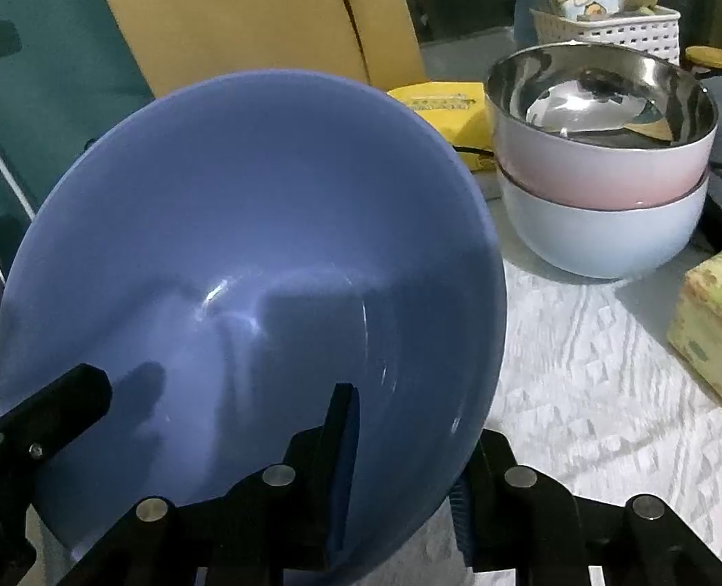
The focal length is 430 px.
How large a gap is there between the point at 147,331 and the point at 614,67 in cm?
26.3

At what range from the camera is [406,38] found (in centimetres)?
29.7

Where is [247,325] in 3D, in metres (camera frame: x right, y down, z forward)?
(-0.050, 0.014, 0.183)

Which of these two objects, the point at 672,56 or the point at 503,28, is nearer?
the point at 672,56

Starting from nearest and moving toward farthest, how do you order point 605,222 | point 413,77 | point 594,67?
point 605,222, point 594,67, point 413,77

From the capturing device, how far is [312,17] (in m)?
0.275

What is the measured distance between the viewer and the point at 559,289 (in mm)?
214

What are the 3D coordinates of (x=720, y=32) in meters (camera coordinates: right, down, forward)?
(0.809, -0.601, 0.565)

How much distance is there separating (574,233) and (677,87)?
99 millimetres

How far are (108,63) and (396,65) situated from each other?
26.8 centimetres

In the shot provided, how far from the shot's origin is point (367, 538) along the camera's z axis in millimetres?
82

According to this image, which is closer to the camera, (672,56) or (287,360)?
(287,360)

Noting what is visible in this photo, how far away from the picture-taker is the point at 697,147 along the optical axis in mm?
121

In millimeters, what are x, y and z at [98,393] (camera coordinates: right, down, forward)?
(-87, 33, 119)

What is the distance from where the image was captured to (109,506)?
11.6 cm

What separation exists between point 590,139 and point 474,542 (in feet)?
0.627

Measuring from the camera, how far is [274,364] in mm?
175

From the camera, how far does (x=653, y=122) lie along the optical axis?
160mm

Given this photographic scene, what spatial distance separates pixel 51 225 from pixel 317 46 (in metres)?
0.250

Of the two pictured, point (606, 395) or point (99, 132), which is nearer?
point (606, 395)

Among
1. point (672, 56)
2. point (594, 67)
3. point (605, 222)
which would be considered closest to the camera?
point (605, 222)

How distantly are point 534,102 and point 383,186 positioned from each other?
0.389 ft

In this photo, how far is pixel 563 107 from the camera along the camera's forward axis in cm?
19.0
